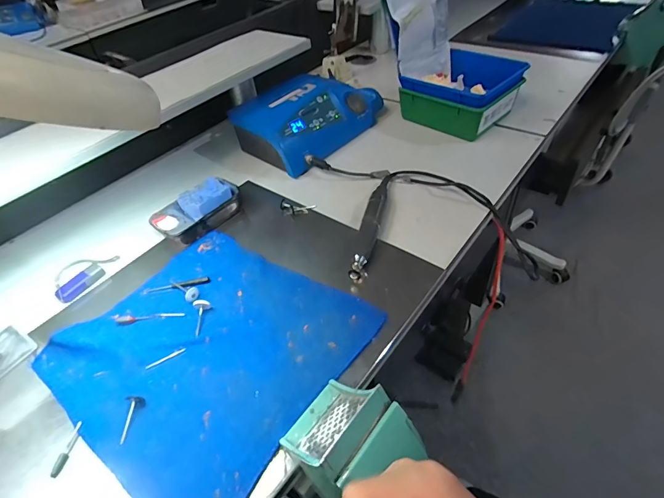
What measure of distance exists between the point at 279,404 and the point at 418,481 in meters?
0.198

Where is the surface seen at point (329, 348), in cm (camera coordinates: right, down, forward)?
(-0.2, 10.6, 41.1)

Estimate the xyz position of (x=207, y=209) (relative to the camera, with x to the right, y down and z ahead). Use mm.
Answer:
(-179, -57, 559)

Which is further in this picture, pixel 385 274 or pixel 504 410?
pixel 504 410

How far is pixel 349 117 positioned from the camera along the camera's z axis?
69.9cm

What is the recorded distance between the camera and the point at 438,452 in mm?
1132

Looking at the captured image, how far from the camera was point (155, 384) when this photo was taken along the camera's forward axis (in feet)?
1.303

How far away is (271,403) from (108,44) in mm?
1756

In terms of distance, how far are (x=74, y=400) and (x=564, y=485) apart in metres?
1.328

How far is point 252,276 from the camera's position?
49.2 centimetres

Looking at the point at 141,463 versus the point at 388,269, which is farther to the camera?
the point at 388,269

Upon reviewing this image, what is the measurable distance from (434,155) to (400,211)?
0.240 m

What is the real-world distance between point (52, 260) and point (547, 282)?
152.9 cm

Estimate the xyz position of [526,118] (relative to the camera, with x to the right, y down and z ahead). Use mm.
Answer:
(361, -242, 720)

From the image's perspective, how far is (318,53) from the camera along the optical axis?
38.61 inches

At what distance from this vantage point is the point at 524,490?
111.1 cm

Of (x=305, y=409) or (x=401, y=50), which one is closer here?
(x=305, y=409)

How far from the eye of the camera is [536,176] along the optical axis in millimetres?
888

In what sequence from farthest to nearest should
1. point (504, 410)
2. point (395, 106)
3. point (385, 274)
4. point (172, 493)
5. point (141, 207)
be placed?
1. point (504, 410)
2. point (395, 106)
3. point (141, 207)
4. point (385, 274)
5. point (172, 493)

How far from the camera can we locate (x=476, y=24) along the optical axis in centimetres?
158.8

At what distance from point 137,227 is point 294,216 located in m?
0.262

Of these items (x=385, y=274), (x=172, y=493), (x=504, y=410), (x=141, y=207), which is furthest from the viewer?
(x=504, y=410)

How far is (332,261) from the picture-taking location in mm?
511
